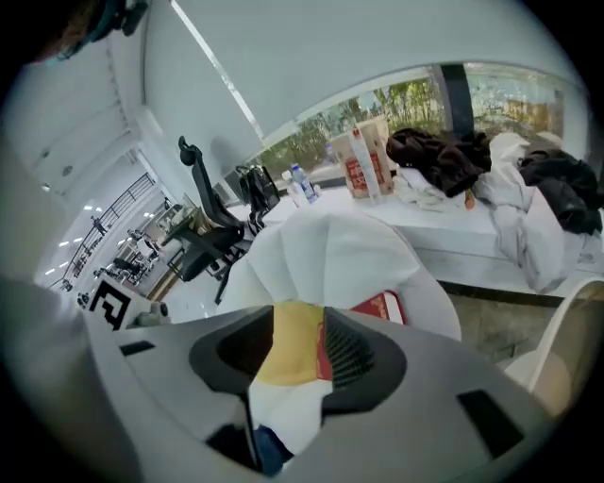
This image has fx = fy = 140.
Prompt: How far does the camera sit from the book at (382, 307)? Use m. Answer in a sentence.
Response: In camera coordinates, the book at (382, 307) has a depth of 0.234 m.

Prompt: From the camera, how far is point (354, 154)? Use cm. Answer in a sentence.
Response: Looking through the camera, point (354, 154) is about 45.7 cm away.

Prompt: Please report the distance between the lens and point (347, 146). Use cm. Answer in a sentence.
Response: Point (347, 146) has a depth from the camera of 45.6 cm.

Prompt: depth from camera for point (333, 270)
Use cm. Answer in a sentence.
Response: In this image, the depth of point (333, 270) is roughly 43.0 cm.

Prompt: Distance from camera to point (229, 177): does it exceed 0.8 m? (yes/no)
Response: yes

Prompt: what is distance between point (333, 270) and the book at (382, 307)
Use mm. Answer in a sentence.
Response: distance from point (333, 270) to the book at (382, 307) is roughly 206 mm

